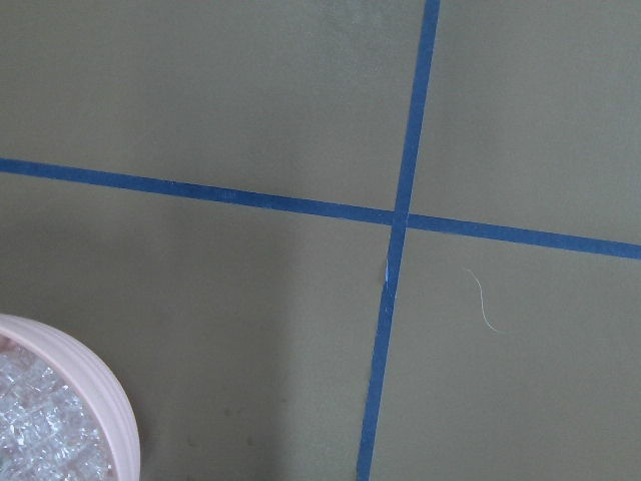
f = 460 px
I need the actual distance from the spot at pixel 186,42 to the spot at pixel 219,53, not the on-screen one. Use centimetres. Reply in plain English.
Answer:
~2.5 cm
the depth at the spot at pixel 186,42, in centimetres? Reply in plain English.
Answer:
Maybe 32.5 cm.
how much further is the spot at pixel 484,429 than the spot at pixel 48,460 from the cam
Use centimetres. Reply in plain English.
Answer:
Around 5.2 cm, I think.
